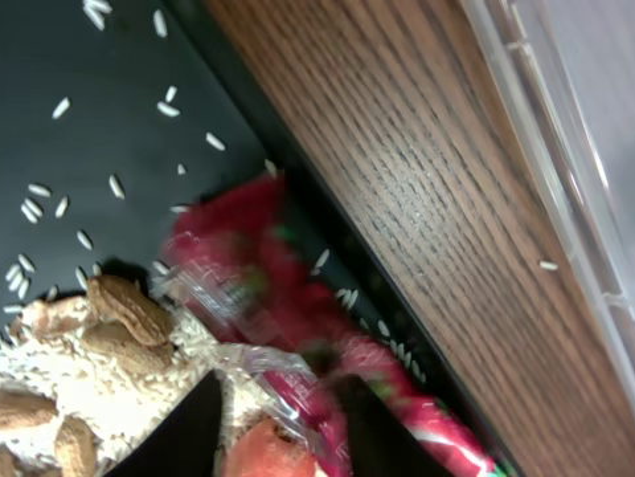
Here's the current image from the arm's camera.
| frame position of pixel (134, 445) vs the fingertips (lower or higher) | Lower. |
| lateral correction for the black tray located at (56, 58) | Left. |
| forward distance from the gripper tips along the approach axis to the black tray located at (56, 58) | 5.6 cm. |
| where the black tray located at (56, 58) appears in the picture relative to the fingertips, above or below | Above. |
